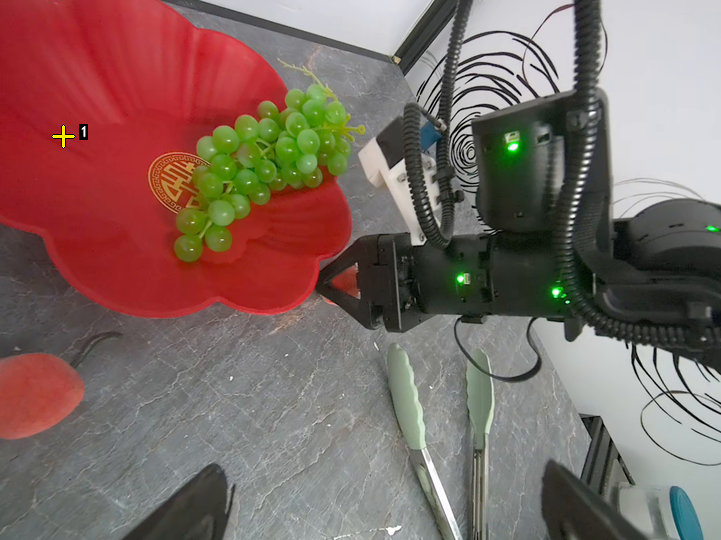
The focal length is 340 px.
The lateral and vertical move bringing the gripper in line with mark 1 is 22 centimeters left and 7 centimeters up.
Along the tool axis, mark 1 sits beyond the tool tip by 19 centimeters.
